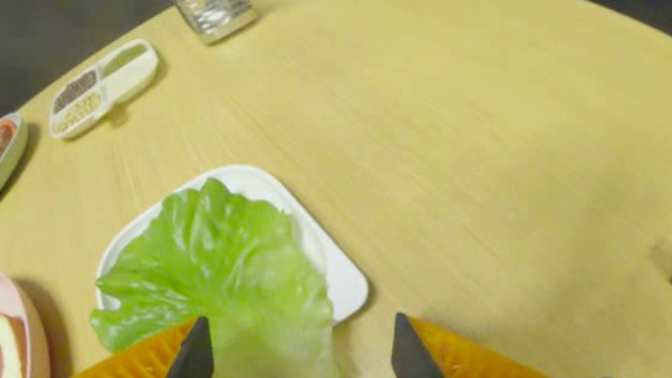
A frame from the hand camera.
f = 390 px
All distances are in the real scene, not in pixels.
The distance of the spot at <498, 179> from the spot at <509, 12> is about 8.2 inches.
Of the spot at <366, 374> and the spot at <141, 12>, the more remote from the camera is the spot at <141, 12>.
Seen from the camera, the spot at <509, 12> lies at a depth of 11.7 inches.
Of the spot at <566, 319> and the spot at <498, 179>, the shallower in depth is the spot at <566, 319>.
In camera coordinates, the spot at <369, 197> has a depth of 8.7 inches.
